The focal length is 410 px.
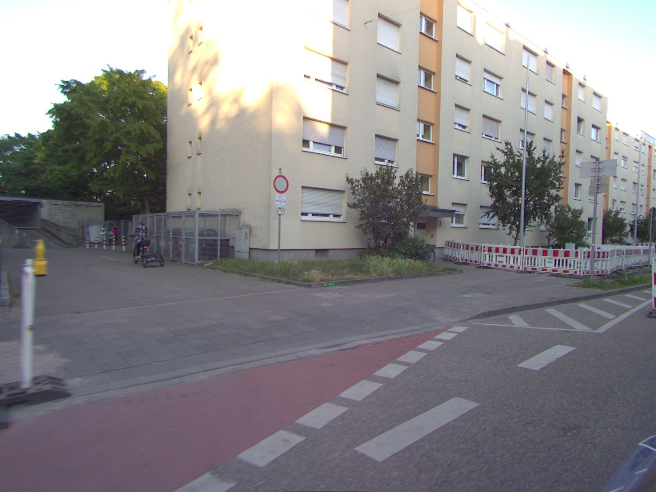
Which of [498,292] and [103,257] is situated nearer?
[498,292]

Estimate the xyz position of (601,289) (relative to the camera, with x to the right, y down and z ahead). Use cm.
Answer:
(782, 120, 1172)

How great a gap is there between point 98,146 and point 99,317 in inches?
764

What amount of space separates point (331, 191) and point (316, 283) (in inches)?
305

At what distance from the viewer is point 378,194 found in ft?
53.4

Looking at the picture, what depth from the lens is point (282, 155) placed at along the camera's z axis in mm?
15953

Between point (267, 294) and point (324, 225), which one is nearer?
point (267, 294)

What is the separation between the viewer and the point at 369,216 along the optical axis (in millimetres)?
17988

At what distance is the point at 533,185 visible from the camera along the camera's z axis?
20281mm

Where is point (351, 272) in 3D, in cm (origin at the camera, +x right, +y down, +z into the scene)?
(76, 85, 1342)

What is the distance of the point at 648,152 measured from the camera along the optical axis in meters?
56.8

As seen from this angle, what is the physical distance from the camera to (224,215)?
1876cm

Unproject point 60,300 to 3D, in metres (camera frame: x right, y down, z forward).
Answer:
(-5.22, 1.03, 7.92)

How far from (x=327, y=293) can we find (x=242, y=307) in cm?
250

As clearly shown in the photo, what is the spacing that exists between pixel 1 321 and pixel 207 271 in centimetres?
796

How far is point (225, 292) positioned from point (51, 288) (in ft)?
14.1

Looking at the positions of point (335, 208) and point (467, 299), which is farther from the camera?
point (335, 208)

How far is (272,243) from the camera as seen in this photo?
1582cm

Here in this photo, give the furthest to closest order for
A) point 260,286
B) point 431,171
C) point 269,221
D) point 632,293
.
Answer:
point 431,171 → point 269,221 → point 632,293 → point 260,286

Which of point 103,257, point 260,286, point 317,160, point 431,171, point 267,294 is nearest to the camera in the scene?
point 267,294

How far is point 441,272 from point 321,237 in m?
5.20

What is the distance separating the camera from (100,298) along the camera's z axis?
27.5 ft

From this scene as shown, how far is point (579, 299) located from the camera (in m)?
10.6
